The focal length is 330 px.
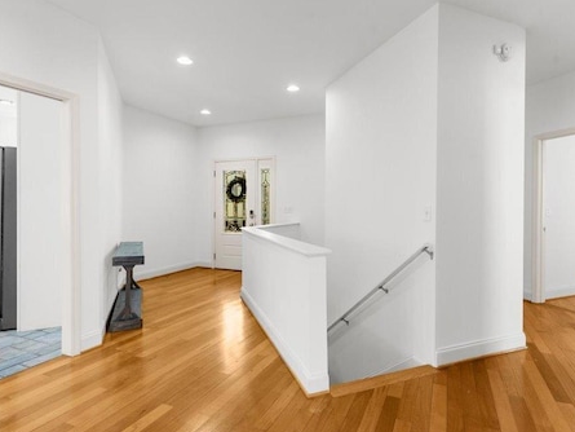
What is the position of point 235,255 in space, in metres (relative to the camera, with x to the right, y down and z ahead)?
(-1.01, 0.79, 6.97)

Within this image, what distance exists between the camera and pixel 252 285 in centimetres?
423

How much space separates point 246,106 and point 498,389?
17.0 feet

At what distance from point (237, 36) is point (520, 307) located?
3.67 metres

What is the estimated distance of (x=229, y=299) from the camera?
188 inches

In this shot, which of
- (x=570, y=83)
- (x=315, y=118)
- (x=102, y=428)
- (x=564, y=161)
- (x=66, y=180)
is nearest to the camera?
(x=102, y=428)

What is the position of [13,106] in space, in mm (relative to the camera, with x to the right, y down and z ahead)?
(-4451, -1806, 5970)

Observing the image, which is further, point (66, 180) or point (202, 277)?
point (202, 277)

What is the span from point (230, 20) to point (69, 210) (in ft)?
7.10

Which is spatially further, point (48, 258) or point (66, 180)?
point (48, 258)

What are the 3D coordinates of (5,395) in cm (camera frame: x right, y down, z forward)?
(-189, 121, 252)

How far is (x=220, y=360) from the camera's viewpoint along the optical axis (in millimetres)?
2921

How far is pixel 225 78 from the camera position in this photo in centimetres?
444

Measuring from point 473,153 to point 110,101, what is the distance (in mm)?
3951

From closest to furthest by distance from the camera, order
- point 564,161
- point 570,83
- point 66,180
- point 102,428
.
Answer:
point 102,428 → point 66,180 → point 570,83 → point 564,161

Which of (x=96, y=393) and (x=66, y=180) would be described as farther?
(x=66, y=180)

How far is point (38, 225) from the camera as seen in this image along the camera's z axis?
12.4 feet

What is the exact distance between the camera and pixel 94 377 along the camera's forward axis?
2.72m

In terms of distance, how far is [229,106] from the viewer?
5804 millimetres

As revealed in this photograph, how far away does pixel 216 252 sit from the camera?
713 cm

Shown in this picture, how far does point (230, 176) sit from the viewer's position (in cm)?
707

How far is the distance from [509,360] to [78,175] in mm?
4005

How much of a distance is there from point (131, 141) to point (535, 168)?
20.4ft
